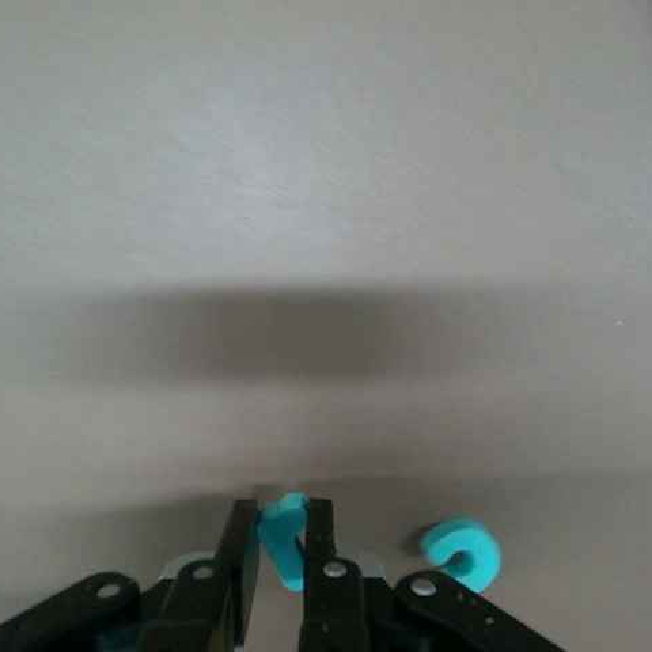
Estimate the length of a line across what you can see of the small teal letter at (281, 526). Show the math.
True size ≈ 2.4 cm
Endpoints: (278, 577), (283, 495)
Size in pixels = √((283 − 278)² + (577 − 495)²) = 82 px
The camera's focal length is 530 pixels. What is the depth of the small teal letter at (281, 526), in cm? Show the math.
Depth = focal length × true size / size in pixels = 530 × 2.4 / 82 = 15.5 cm
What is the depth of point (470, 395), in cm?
17.2
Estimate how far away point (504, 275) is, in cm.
16.7
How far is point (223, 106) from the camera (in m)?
0.154
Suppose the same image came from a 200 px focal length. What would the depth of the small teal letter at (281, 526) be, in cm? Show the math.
Depth = focal length × true size / size in pixels = 200 × 2.4 / 82 = 5.9 cm
